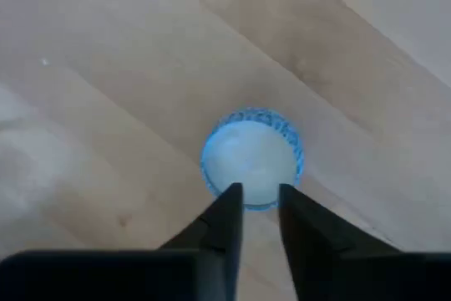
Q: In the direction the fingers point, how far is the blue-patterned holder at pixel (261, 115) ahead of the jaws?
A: 5.6 centimetres.
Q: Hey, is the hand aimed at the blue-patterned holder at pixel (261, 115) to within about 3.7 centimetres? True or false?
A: True.
